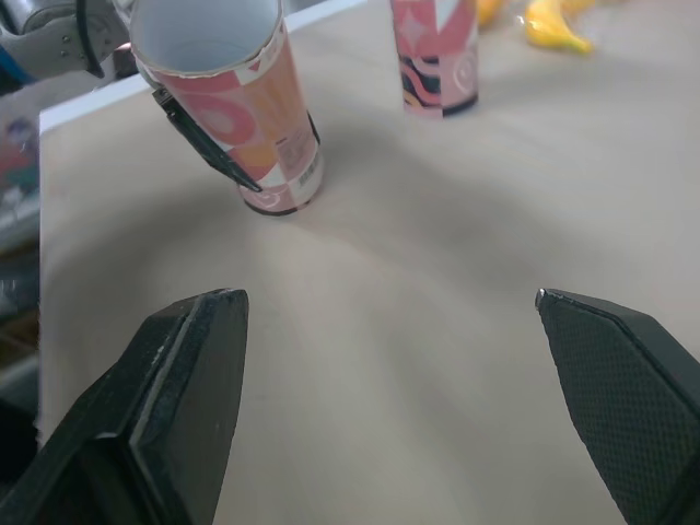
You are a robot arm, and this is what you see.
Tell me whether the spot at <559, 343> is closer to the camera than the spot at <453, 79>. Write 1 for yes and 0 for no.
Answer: 1
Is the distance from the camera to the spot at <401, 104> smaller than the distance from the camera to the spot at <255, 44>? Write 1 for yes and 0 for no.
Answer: 0
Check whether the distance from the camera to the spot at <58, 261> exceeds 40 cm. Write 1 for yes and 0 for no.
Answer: 0
